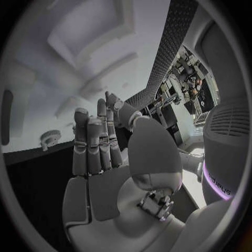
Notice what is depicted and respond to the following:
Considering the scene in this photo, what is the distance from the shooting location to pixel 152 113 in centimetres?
129.4

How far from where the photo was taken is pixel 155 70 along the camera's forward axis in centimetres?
17.3

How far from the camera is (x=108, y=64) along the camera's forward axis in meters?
0.087

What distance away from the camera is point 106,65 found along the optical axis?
0.087 metres

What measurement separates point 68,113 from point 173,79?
3456 millimetres

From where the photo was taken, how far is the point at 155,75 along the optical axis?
0.656 ft

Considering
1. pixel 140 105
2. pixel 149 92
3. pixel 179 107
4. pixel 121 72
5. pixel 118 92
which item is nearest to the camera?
pixel 121 72

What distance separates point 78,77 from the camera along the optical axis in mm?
77

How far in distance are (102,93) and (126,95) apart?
0.342 ft

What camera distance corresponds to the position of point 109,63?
0.281 ft

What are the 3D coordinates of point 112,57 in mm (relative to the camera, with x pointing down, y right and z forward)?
(-75, -17, 79)

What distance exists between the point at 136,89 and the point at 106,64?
0.503 ft

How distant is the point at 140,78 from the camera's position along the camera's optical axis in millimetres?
172

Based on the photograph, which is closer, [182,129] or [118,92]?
[118,92]

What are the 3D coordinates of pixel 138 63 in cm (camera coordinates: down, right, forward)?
(-9.6, 2.8, 11.5)

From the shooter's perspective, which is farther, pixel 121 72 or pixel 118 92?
pixel 118 92

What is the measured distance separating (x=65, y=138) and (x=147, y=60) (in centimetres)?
33.1
